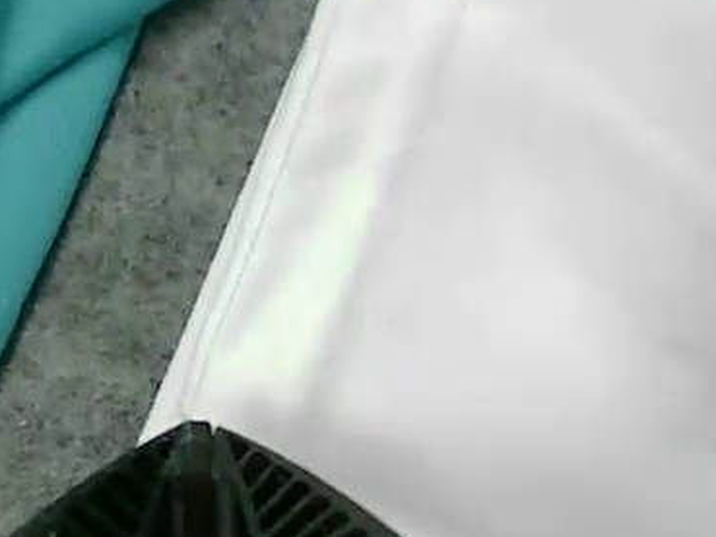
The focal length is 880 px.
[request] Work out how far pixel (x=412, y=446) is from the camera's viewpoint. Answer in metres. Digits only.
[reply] 0.143
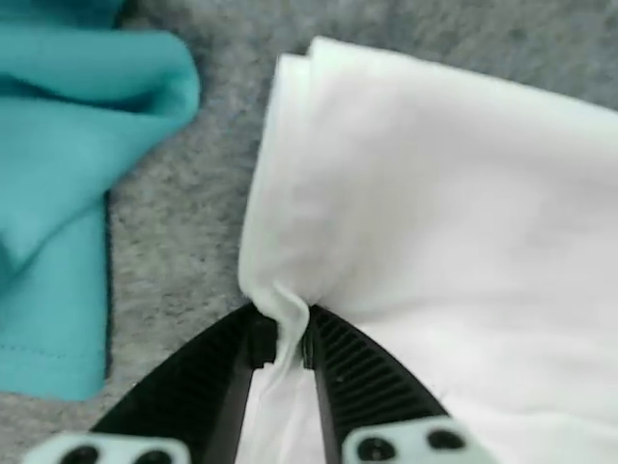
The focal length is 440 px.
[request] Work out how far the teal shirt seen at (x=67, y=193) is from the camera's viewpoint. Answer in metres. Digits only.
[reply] 0.067
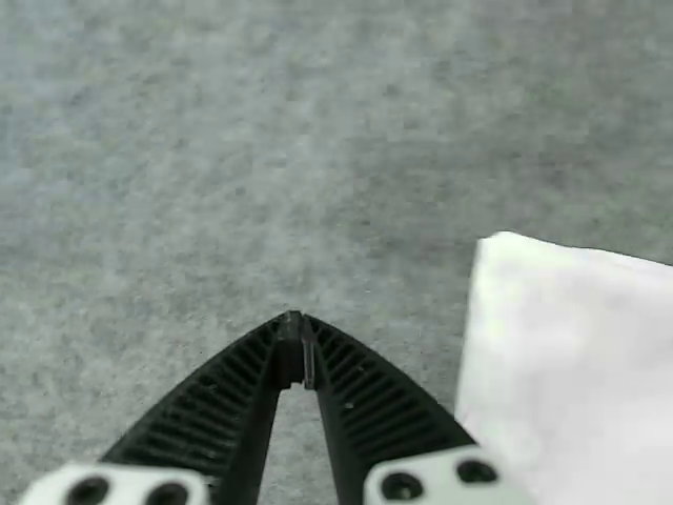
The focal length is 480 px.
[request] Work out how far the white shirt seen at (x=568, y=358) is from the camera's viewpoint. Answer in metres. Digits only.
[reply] 0.169
